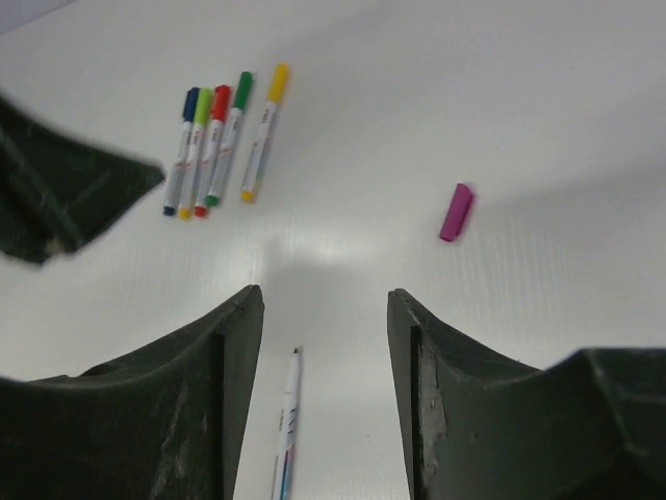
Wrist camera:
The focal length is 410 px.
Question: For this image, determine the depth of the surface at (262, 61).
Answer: approximately 415 millimetres

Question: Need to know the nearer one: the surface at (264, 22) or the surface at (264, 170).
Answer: the surface at (264, 170)

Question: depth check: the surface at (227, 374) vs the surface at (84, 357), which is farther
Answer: the surface at (84, 357)

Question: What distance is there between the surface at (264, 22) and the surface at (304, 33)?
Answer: approximately 58 millimetres

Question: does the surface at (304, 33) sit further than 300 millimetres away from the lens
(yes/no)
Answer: yes

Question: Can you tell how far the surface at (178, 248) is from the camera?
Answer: approximately 385 millimetres

